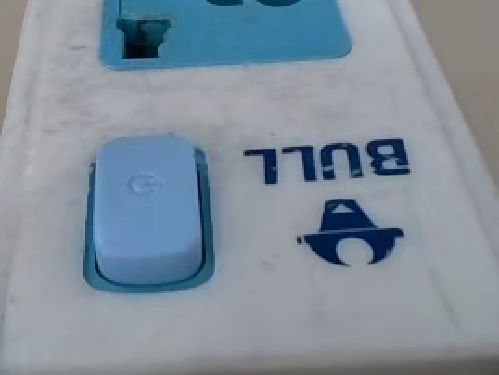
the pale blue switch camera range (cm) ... 7
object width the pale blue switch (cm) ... 1
